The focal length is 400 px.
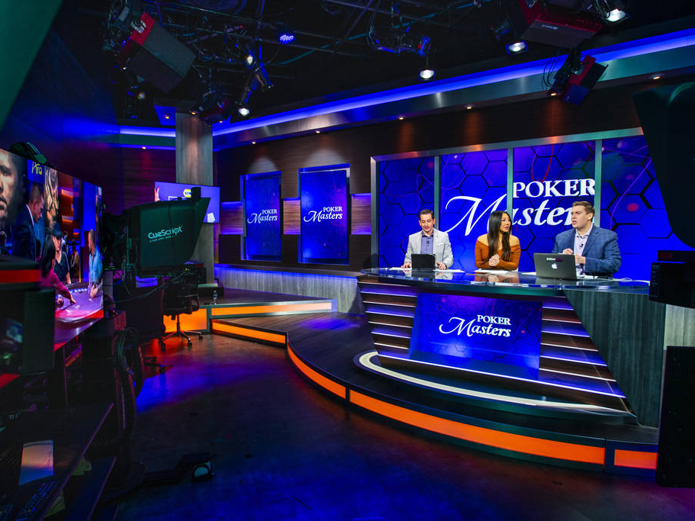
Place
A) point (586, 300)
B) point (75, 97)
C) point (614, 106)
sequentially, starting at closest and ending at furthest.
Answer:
point (586, 300)
point (75, 97)
point (614, 106)

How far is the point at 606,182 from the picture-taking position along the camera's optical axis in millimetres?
4708

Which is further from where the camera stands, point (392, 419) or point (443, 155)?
point (443, 155)

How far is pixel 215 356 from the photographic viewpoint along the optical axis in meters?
4.90

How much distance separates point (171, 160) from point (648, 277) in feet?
26.3

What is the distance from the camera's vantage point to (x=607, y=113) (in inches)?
182

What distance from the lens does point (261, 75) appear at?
17.3 feet

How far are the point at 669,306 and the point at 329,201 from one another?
4777mm

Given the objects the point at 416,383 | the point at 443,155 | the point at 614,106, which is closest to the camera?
the point at 416,383

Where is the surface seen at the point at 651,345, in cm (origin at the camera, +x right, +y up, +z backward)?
(187, -52, -248)

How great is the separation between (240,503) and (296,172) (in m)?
5.63

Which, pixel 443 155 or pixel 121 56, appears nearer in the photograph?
pixel 121 56

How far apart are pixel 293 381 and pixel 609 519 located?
108 inches

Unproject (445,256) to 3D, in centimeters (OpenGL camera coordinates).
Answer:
(121, 5, -499)

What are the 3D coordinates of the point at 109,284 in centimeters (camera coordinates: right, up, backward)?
(-142, -15, -236)

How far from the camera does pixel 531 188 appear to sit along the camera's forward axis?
205 inches

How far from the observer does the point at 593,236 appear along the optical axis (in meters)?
3.78

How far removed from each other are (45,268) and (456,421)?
104 inches

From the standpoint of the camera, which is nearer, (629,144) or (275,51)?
(629,144)

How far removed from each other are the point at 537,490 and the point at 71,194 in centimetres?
322

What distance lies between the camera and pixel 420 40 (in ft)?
14.9

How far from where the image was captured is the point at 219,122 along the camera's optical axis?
689 cm

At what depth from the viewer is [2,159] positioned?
1.64 metres
